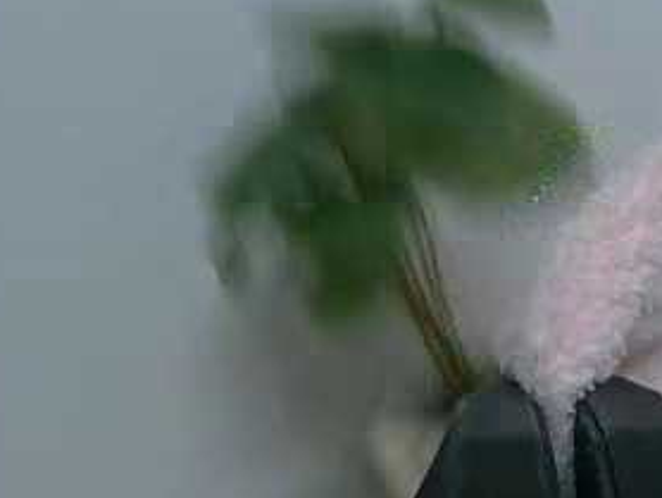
How much distance separates the camera from the spot at (x=536, y=94)? Measure in mm. Just the number. 425
What margin of depth does the spot at (x=251, y=177) have over the spot at (x=575, y=334)? Measure in mm. Just the number. 351
Compared with the spot at (x=632, y=432), is the spot at (x=327, y=122) closer to the camera? True or false? False
How far is the spot at (x=336, y=156) from where the picture was taken? Measure in mm. Just the number. 424
Judging from the image, how far is the spot at (x=327, y=122) from the spot at (x=336, y=156)? Measure in mm. Just the number. 15
please estimate depth for the spot at (x=379, y=94)
Measure in mm. Just the number. 415
What is the Euclidean distance between the spot at (x=379, y=94) and the spot at (x=632, y=432)? Measure in mm. Just the number. 349
